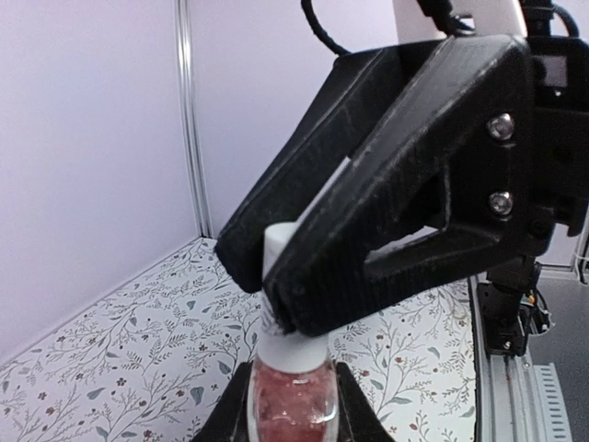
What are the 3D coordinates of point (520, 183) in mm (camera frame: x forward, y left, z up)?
(67, -61, 9)

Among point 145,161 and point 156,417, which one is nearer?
point 156,417

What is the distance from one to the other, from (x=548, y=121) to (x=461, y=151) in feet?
0.101

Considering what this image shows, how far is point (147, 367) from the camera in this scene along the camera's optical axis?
407 millimetres

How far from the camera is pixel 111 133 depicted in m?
0.604

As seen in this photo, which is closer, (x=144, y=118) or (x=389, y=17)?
(x=389, y=17)

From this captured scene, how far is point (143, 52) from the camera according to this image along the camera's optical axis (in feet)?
2.101

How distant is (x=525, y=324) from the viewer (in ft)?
1.289

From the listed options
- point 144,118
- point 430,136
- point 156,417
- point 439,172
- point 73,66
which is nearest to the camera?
point 430,136

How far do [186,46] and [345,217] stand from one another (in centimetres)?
88.6

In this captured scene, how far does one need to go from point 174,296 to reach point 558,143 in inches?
25.32

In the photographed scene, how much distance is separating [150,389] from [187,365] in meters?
0.069

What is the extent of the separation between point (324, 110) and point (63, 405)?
50.9 cm

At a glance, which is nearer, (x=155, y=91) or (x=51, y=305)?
(x=51, y=305)

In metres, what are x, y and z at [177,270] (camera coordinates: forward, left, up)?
(0.701, 0.270, -0.126)

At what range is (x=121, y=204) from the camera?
65.1 cm

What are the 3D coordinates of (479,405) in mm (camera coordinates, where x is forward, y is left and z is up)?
(302, -242, -242)

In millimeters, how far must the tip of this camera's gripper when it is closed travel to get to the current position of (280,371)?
30

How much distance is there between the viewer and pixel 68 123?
500mm

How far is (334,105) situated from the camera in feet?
0.258

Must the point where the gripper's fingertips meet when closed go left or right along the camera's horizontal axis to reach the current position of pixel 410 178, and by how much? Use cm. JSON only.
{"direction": "right", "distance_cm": 2.3}

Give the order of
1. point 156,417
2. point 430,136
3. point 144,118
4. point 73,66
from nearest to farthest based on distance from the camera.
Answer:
point 430,136 < point 156,417 < point 73,66 < point 144,118

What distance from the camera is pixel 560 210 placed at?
69mm

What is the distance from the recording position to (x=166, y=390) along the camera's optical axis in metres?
0.367

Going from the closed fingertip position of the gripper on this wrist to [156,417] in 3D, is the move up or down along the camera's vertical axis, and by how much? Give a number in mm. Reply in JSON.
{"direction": "down", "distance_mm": 208}

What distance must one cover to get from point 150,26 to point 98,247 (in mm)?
554

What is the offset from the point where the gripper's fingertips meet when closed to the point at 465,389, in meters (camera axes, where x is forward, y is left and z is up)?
(0.236, -0.231, -0.179)
